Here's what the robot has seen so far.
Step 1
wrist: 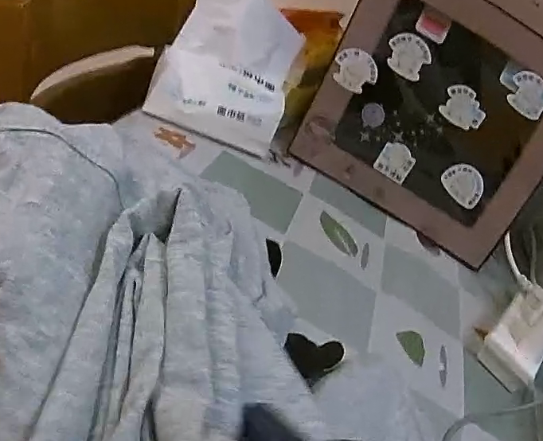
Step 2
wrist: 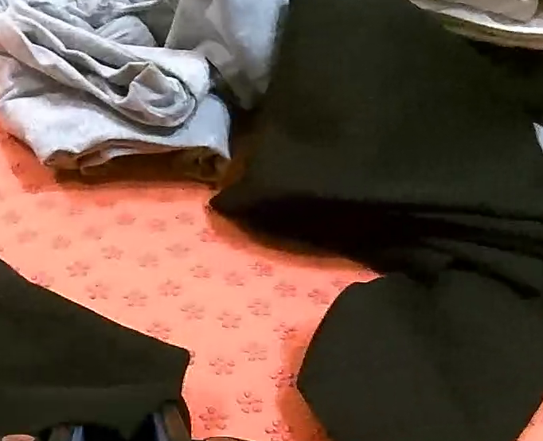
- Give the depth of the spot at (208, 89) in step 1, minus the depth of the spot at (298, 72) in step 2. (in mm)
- 280 millimeters
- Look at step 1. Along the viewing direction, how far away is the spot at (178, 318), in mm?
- 131 millimeters
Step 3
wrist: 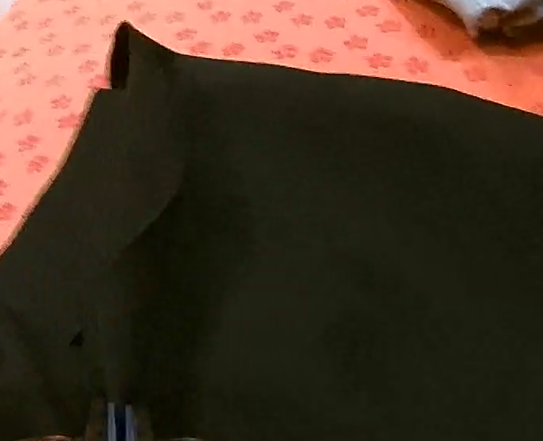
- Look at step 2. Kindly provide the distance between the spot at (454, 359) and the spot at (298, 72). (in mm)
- 174 millimeters
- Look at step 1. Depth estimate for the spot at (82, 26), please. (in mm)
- 546 millimeters
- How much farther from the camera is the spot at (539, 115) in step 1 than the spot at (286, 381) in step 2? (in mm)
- 330 millimeters
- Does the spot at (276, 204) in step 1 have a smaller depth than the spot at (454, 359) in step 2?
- no
